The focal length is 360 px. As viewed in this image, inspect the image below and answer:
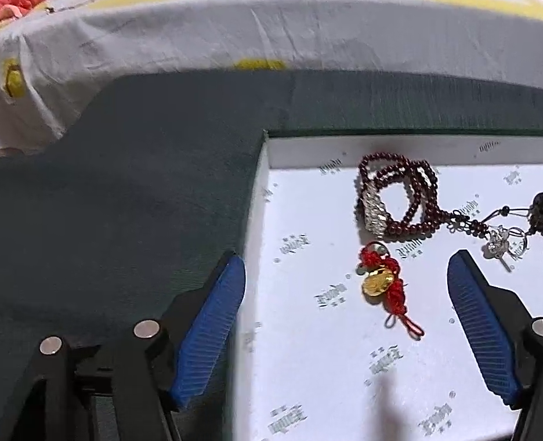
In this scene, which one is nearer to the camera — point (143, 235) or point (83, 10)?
point (143, 235)

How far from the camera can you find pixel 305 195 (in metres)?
0.25

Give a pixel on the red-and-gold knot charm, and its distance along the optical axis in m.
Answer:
(385,286), 0.189 m

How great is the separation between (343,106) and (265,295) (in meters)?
0.23

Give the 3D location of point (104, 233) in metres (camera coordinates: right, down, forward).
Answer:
(-0.126, 0.013, 0.248)

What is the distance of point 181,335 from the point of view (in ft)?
0.28

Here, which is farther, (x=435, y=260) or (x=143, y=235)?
(x=143, y=235)

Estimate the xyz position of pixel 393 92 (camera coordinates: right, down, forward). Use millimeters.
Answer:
(132, -141, 360)

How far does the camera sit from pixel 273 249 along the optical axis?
226 mm

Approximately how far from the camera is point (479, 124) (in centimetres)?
31.1

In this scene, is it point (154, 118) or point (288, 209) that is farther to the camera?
point (154, 118)

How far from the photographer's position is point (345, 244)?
0.727ft

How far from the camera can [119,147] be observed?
1.069ft

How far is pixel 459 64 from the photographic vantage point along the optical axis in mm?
382

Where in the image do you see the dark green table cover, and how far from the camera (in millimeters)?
(115, 170), 295 millimeters

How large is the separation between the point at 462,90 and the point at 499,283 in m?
0.27

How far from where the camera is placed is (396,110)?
13.23 inches

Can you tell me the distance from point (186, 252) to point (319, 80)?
0.27 metres

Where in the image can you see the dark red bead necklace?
[405,193]

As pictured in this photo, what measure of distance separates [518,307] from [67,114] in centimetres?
71.3
